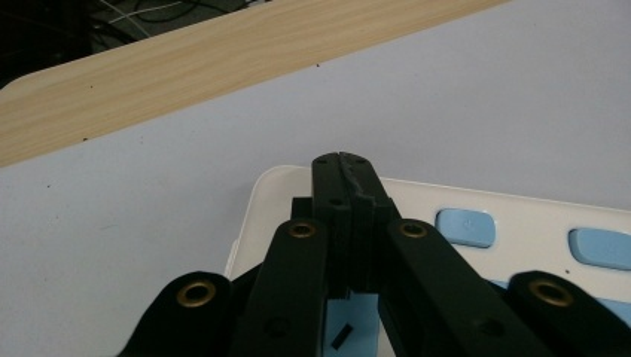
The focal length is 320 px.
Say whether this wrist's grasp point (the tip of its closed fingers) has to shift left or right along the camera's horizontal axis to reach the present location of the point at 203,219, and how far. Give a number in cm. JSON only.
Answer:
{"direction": "left", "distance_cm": 6.0}

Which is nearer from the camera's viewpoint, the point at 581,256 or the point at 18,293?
the point at 581,256

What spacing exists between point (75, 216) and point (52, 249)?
16 millimetres

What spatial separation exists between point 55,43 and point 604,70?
1227 mm

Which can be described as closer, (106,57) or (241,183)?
(241,183)

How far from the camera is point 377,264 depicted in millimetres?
79

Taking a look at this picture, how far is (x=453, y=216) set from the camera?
10.6 cm

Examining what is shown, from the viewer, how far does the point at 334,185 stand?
89 millimetres

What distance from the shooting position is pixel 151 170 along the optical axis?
15.7 centimetres

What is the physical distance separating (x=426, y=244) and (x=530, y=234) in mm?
58

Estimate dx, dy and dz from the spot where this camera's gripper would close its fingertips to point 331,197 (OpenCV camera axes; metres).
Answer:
(-0.006, 0.003, -0.030)

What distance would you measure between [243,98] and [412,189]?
0.351 feet

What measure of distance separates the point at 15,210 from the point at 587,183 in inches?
10.29

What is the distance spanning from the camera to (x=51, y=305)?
0.13 m

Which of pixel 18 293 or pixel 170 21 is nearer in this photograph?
pixel 18 293

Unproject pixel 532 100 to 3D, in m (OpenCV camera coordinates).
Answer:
(0.111, -0.040, 0.165)

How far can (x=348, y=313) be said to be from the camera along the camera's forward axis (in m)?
0.09

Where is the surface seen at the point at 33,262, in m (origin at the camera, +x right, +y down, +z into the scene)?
(-0.122, 0.036, 0.138)

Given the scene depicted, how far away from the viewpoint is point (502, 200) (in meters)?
0.11

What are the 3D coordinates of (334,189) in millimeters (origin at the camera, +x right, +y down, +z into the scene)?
(5, 3, 86)

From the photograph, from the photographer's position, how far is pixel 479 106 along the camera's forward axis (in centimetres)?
16.5

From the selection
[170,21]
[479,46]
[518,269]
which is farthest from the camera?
[170,21]

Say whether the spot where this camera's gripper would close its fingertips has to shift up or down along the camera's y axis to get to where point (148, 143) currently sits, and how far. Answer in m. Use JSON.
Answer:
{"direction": "up", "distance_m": 0.020}

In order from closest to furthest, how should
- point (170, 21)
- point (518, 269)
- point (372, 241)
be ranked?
point (372, 241), point (518, 269), point (170, 21)

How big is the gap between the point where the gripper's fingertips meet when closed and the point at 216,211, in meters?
0.07

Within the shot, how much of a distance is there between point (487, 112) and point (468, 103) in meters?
0.01

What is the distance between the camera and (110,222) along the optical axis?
0.476 ft
